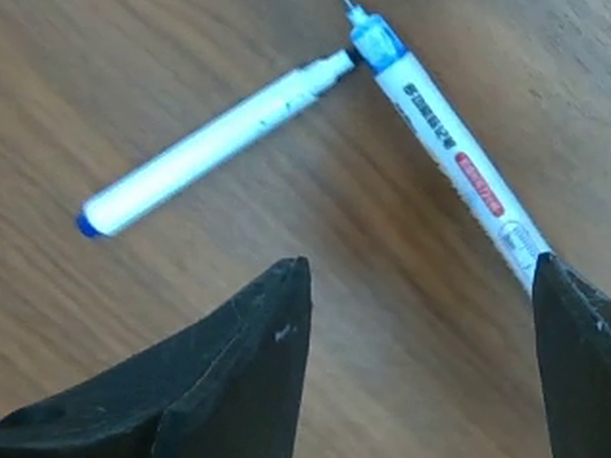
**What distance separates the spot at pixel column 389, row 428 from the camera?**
22.0 cm.

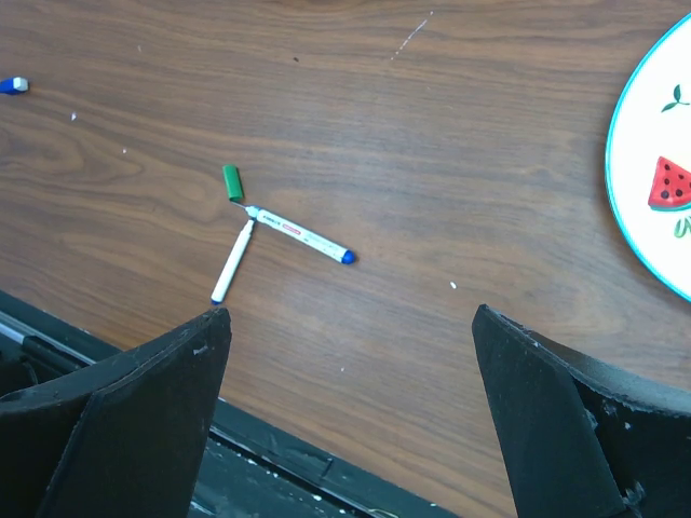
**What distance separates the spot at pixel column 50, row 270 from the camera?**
46.6 cm.

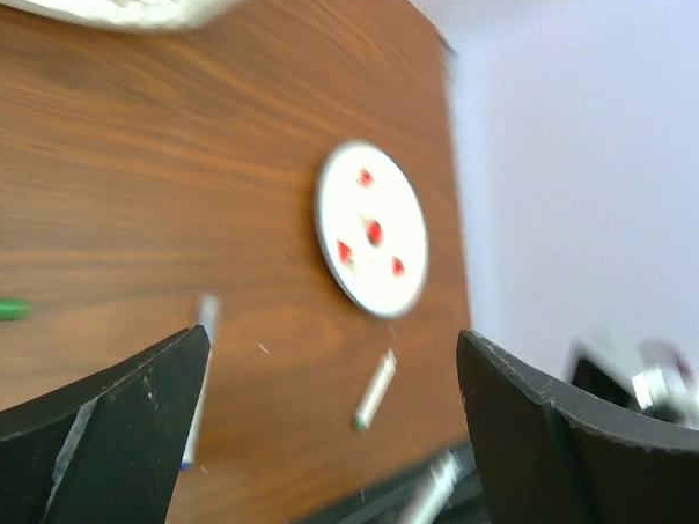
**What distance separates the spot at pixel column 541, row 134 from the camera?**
76.5 cm.

